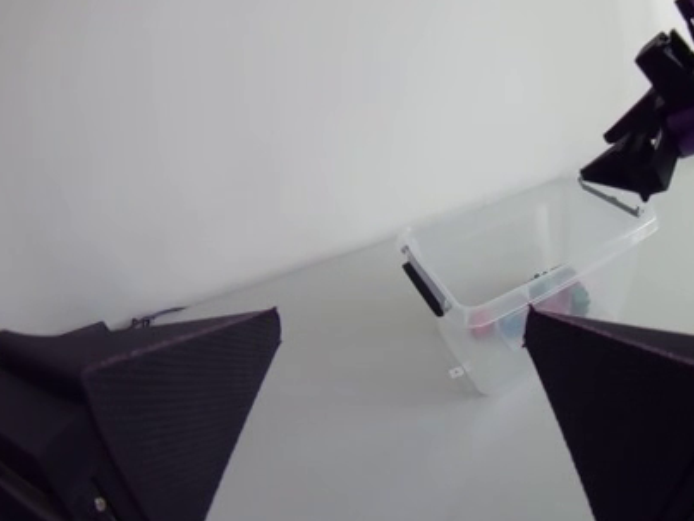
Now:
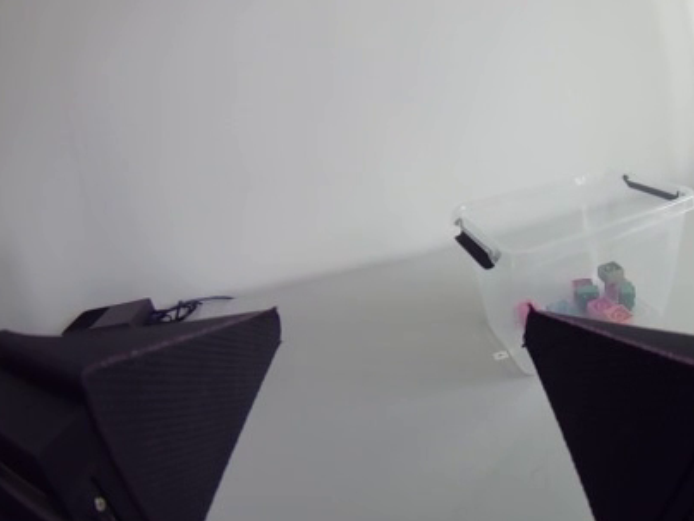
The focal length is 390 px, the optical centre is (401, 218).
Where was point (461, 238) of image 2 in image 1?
[407, 268]
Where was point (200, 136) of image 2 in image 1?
[125, 150]
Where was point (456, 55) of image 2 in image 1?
[393, 36]
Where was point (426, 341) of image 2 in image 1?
[382, 356]
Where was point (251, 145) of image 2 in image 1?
[179, 153]
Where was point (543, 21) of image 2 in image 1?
out of view
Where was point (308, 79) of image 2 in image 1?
[232, 76]
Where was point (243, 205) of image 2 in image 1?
[179, 216]
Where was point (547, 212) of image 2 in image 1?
[497, 222]
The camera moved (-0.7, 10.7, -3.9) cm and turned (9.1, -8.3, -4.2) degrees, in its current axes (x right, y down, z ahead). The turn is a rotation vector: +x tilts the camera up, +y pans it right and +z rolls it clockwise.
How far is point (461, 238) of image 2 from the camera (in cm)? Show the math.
Match in image 1: (407, 268)
Lens distortion: small
Corrected for the turn = (407, 268) rotated by (-9.1, 8.3, 4.2) degrees = (459, 336)
Parallax in y = 336 − 238 = 98 px
Pixels from centre = 336 − 218 = 118 px
Depth = (focal length × move down − pixels from centre × move ahead) / parallax = (390 × 10.7 − 118 × (-3.9)) / 98 = (4173 − (-460.2)) / 98 = 4633.2 / 98 = 47.3 cm
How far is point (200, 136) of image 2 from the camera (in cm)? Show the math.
Match in image 1: (125, 150)
Lens distortion: too large to triangulate
Depth by eye ≈ 71.7 cm
